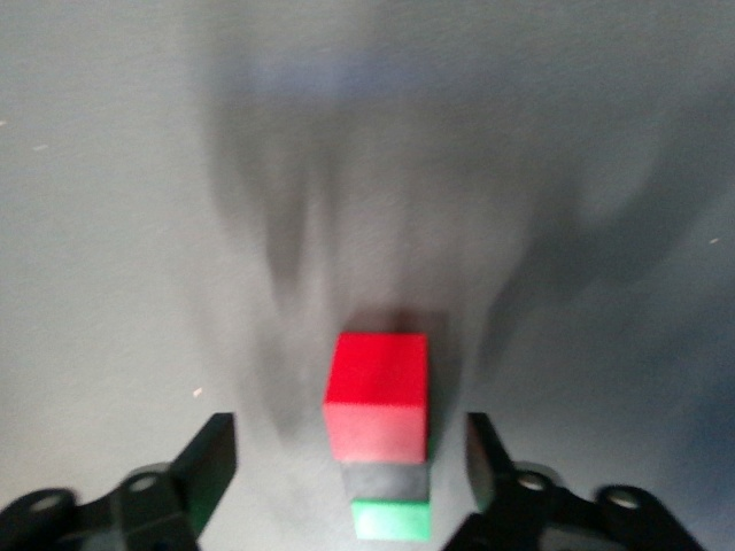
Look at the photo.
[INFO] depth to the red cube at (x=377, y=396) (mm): 151
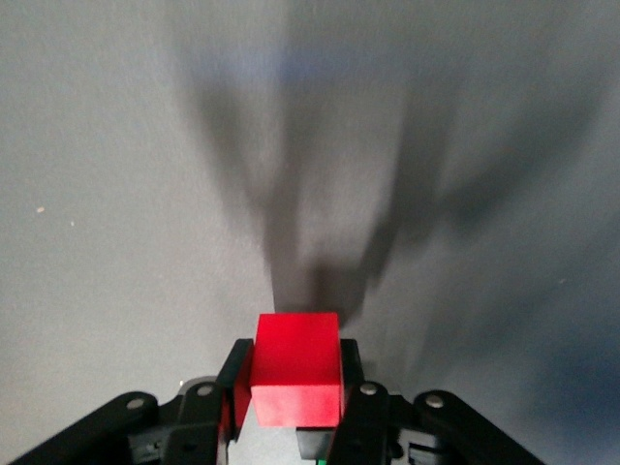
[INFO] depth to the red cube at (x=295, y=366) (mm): 139
